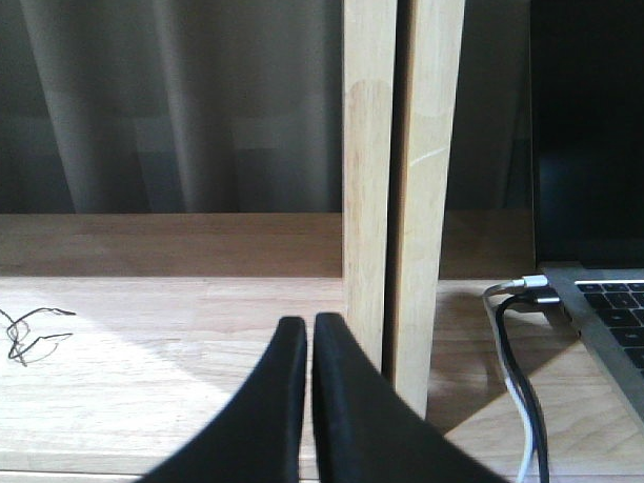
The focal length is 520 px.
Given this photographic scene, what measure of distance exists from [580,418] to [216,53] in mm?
471

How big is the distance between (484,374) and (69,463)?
9.76 inches

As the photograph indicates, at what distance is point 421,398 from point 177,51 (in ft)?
1.473

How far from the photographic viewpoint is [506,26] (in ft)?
1.677

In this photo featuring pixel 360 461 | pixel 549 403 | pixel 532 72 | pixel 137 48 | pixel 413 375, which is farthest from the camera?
pixel 137 48

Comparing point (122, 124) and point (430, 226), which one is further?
point (122, 124)

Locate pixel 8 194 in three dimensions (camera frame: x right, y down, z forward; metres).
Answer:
(-0.391, -0.059, 0.644)

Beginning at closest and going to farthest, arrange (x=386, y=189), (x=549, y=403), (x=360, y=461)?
(x=360, y=461)
(x=386, y=189)
(x=549, y=403)

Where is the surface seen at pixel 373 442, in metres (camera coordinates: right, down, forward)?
(0.007, 0.026, 0.070)

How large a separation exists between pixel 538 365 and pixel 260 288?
0.205 m

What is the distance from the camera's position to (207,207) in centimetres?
63.4

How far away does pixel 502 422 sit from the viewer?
30.4 centimetres

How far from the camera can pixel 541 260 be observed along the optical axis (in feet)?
1.409

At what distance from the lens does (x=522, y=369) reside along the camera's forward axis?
0.342 metres

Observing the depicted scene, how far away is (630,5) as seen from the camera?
0.419 metres

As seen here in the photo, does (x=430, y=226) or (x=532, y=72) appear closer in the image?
(x=430, y=226)

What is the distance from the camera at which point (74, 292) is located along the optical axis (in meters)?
0.419

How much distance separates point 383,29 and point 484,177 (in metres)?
0.442

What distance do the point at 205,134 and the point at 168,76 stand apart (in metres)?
0.074

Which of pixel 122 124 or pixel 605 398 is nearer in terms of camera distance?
pixel 605 398

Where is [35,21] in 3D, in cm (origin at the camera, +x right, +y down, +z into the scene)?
(-30.1, -23.1, 53.5)

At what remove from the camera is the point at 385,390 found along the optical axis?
3.34 inches

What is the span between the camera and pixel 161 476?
0.063m
